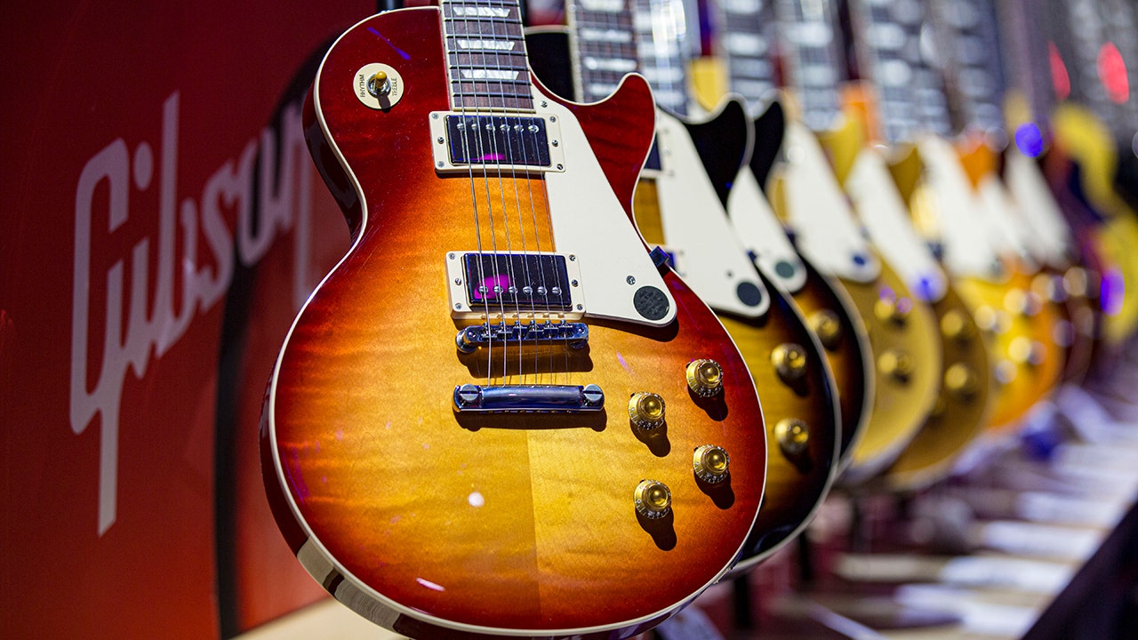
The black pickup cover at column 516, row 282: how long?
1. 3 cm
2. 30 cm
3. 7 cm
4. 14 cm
3

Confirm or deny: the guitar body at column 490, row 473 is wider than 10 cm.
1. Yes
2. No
1

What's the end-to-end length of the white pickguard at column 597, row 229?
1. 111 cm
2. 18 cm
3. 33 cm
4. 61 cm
2

